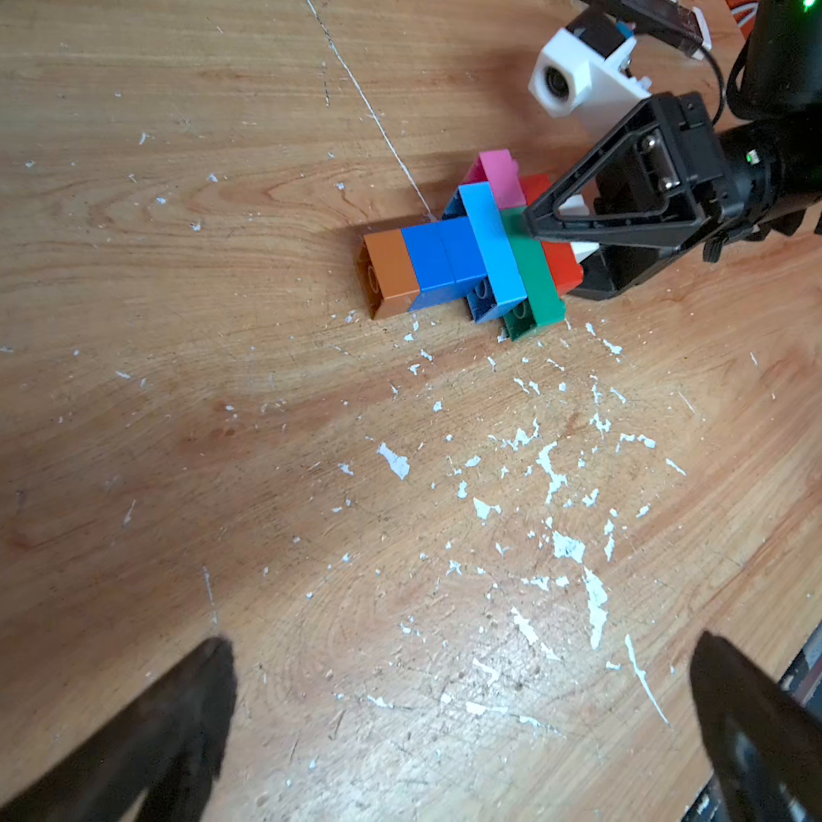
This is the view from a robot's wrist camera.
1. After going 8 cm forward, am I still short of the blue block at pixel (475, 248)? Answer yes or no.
yes
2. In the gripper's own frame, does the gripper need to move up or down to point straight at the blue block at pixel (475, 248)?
up
